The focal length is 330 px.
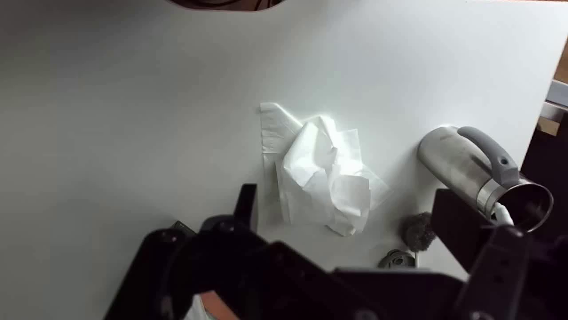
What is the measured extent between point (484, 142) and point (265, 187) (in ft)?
1.322

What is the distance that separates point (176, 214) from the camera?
2.301 ft

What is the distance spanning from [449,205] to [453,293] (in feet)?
0.214

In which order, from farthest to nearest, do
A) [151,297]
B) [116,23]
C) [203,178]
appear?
[203,178], [116,23], [151,297]

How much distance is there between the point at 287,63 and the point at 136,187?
1.304ft

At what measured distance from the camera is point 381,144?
2.149ft

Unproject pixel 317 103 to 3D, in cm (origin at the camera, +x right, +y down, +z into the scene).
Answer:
(6.1, -11.0, 61.6)

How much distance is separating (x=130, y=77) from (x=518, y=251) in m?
0.624

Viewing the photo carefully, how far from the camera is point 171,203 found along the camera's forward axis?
69.1 centimetres

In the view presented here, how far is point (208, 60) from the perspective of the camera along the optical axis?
578 millimetres

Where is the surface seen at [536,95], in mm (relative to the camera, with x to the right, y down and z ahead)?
(485, -128, 630)

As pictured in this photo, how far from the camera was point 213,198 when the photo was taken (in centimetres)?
68.9

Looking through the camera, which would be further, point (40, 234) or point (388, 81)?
point (40, 234)

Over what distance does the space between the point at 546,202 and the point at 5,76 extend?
34.87 inches

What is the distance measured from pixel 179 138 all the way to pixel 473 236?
0.585 meters

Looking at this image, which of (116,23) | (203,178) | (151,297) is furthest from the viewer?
(203,178)

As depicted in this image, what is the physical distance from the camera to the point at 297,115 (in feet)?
2.048

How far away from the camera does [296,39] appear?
570 mm

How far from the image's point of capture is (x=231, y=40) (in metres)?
0.566

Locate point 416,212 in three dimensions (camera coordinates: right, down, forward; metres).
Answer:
(0.290, 0.113, 0.726)

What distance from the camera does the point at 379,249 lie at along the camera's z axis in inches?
30.06

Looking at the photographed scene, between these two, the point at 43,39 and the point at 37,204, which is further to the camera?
the point at 37,204
